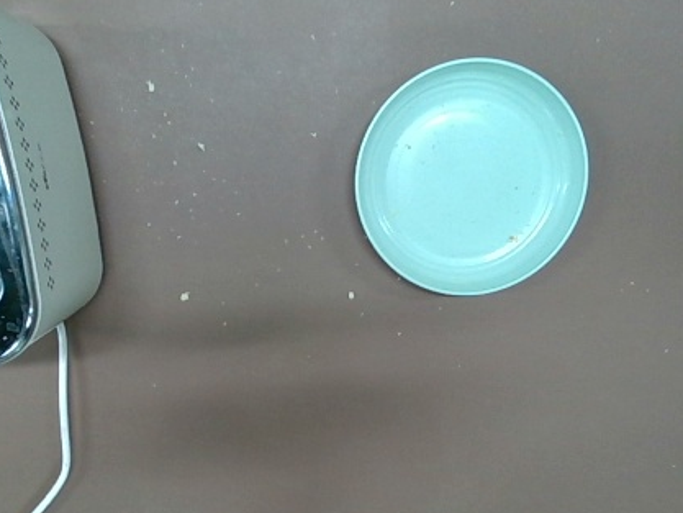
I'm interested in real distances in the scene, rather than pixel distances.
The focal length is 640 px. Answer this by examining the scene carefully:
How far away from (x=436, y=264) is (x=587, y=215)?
14.2cm

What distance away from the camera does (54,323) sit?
43.3 cm

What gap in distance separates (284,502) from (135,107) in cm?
39.5

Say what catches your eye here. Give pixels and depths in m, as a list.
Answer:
- cream toaster [31,140]: 0.408 m
- bare pale green plate [470,172]: 0.572 m

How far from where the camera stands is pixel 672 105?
587 millimetres

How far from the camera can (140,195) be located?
54.9cm

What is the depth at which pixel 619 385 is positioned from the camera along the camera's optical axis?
2.043 ft

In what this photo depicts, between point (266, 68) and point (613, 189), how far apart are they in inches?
12.75

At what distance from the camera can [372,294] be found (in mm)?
584

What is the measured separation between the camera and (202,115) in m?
0.545

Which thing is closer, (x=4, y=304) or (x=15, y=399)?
(x=4, y=304)

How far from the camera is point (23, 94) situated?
0.408 meters

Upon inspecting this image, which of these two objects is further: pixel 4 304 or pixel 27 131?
pixel 27 131

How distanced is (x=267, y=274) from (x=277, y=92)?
15.8 cm

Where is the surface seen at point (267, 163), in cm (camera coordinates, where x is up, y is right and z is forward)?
(8.1, -6.5, 55.7)

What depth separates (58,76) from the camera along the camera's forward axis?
19.46 inches

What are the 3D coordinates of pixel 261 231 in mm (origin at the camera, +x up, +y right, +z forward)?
(22, -72, 565)

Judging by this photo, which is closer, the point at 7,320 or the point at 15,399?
the point at 7,320
